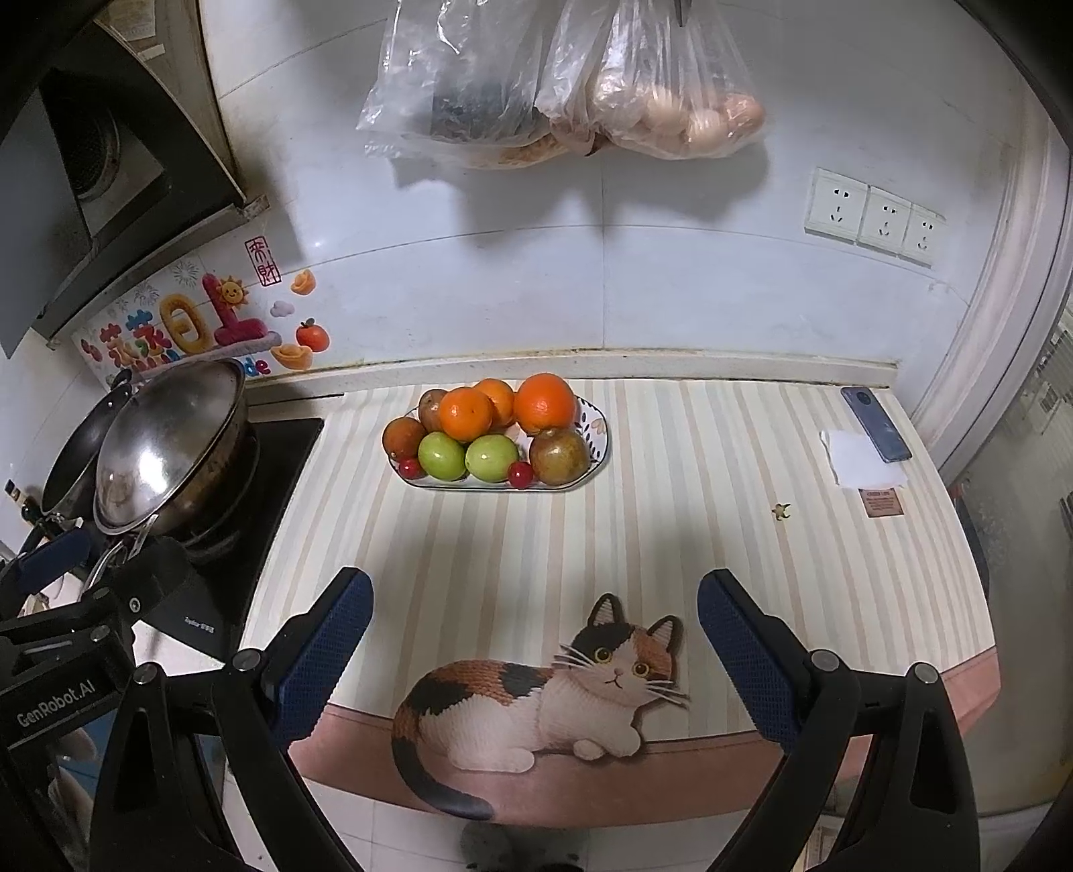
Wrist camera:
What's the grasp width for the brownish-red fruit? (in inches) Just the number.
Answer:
2.4
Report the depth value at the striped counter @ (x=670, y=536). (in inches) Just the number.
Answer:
16.9
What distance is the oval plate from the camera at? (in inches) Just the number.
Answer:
19.6
